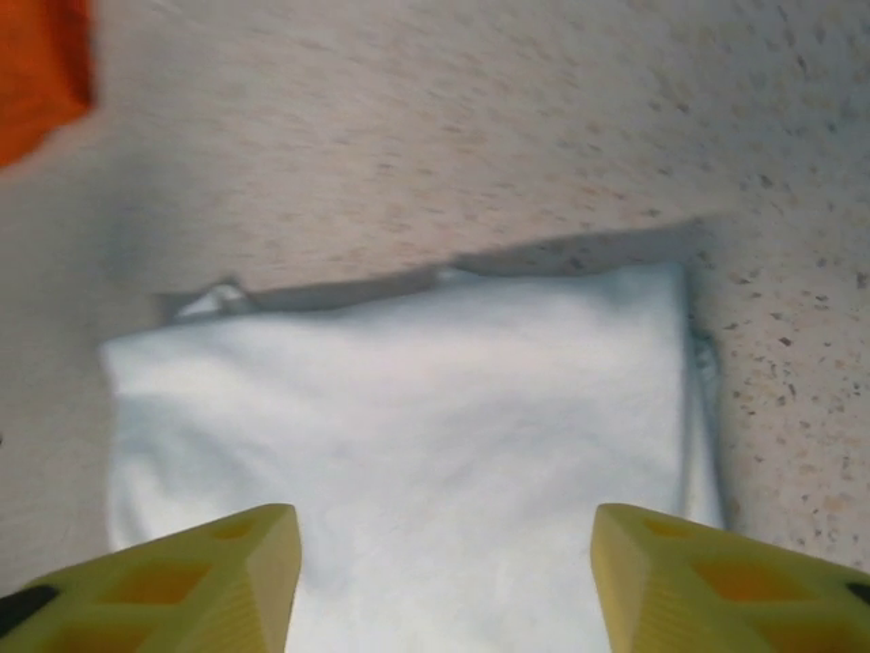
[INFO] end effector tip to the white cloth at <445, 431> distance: 0.106 m
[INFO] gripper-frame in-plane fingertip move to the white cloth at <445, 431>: right: 0.001 m; down: 0.049 m
